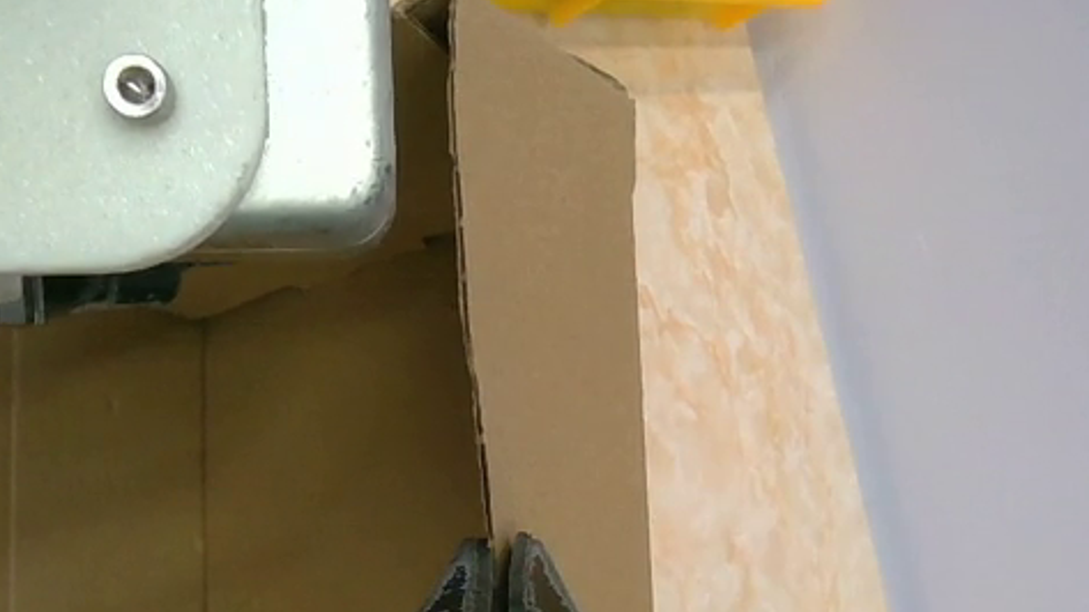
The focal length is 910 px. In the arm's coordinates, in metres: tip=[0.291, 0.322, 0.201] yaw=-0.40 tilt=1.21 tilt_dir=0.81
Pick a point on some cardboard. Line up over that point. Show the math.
Cardboard: at (104, 518)
Where the gripper would land: (122, 587)
Offset right in the picture ~ -0.007 m
Offset up in the picture ~ 0.020 m
Picture right, in the arm's axes = (cos(yaw), sin(yaw)) = (cos(-0.40), sin(-0.40)) = (0.921, -0.389)
Picture up, in the arm's axes = (-sin(yaw), cos(yaw)) = (0.389, 0.921)
Move = offset right * picture right + offset up * picture up = -0.007 * (0.921, -0.389) + 0.020 * (0.389, 0.921) = (0.001, 0.021) m
Goal = tip + move = (0.291, 0.322) + (0.001, 0.021) = (0.292, 0.343) m
Length of the move = sqrt(0.001**2 + 0.021**2) = 0.021 m
Lined up to begin with (within 0.02 m)? 0.021 >= 0.02, so no
